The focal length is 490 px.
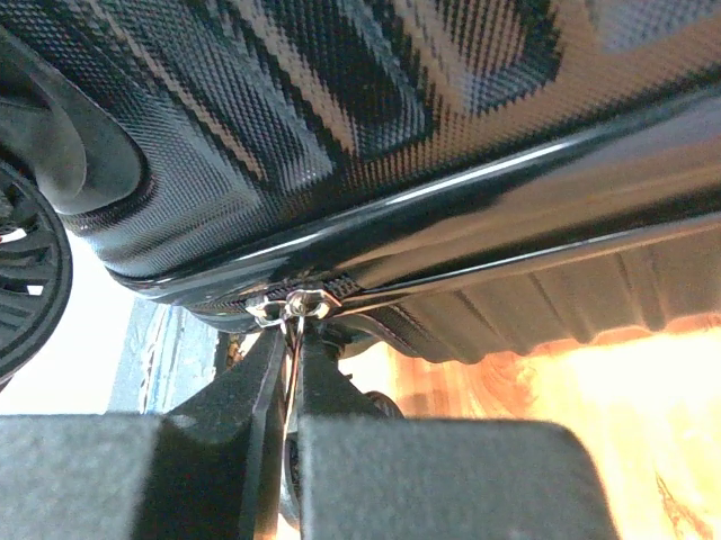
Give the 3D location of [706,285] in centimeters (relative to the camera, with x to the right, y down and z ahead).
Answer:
(10.0, 0.4, 15.0)

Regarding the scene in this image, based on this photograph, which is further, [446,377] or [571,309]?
[446,377]

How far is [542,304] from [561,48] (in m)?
0.085

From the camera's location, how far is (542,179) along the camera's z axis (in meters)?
0.107

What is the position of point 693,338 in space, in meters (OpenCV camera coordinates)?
(0.116, 0.024, 0.182)

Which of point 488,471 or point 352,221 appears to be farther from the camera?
point 352,221

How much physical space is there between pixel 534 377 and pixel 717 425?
0.058 meters

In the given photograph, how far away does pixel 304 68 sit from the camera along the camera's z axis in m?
0.093

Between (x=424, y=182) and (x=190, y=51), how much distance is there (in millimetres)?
57

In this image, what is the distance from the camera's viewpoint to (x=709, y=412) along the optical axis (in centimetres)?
17.0

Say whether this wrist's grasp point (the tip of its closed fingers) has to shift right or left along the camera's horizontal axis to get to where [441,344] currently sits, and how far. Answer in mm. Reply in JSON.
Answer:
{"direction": "right", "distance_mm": 50}

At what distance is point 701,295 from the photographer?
15.5cm

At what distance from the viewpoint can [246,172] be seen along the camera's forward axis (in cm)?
11.1

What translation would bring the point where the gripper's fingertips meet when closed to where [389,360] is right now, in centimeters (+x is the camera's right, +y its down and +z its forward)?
(3.5, 2.7, 9.8)

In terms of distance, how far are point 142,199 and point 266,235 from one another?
0.033 meters

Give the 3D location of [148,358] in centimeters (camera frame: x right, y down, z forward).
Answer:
(-16.3, 6.8, 35.7)

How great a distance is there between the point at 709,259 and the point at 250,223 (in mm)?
122

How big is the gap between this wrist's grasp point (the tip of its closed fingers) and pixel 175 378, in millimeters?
223

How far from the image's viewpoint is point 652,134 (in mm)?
99

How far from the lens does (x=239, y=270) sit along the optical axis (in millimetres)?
131

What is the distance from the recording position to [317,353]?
0.111 m

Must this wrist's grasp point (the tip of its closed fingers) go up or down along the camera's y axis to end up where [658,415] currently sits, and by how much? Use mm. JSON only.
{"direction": "down", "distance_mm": 31}

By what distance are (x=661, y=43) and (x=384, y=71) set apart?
0.158 ft

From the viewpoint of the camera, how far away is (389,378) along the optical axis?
0.789 ft

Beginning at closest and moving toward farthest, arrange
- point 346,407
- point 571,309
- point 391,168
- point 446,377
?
point 346,407, point 391,168, point 571,309, point 446,377

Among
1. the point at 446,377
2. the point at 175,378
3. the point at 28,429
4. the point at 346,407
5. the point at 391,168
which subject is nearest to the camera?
the point at 28,429

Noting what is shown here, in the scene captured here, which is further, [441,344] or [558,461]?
[441,344]
